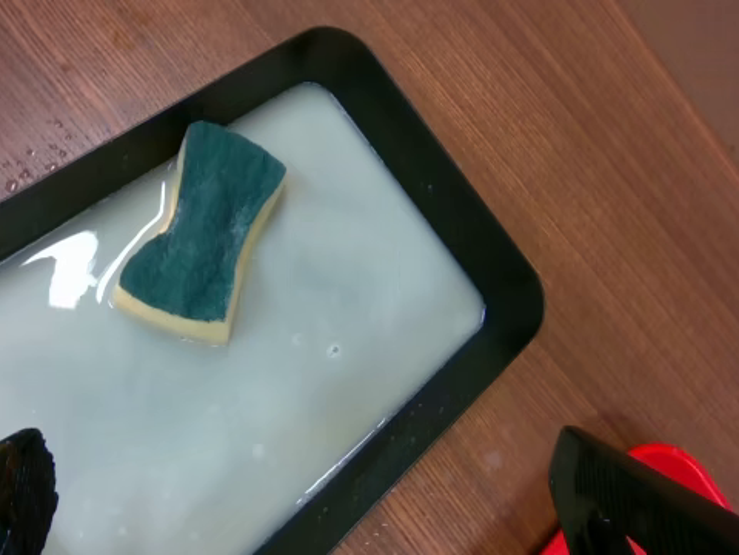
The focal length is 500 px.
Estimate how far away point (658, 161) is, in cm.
35.7
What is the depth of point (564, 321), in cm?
30.5
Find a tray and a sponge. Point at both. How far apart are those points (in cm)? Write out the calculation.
Tray: at (324, 59), depth: about 26.8 cm
Sponge: at (176, 290), depth: about 21.1 cm
Gap in the image plane: about 13.9 cm
Depth gap = 26.8 - 21.1 = 5.7 cm
Distance = sqrt(gap in the image plane^2 + depth gap^2) = sqrt(13.9^2 + 5.7^2) = 15.0 cm
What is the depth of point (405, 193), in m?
0.28
